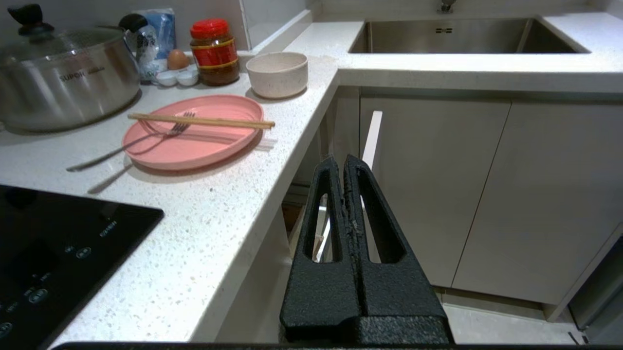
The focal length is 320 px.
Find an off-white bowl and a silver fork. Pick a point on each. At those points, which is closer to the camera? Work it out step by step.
Off-white bowl: pixel (280, 80), depth ≈ 55.8 cm
Silver fork: pixel (180, 127), depth ≈ 50.1 cm
Comparison: 50.1 < 55.8
Closer: silver fork
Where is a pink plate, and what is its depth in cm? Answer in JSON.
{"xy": [206, 144], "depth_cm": 46.0}
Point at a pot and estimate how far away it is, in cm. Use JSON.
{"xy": [68, 69], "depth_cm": 50.0}
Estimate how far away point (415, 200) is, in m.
0.893
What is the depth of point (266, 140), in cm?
46.7
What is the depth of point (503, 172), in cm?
76.5
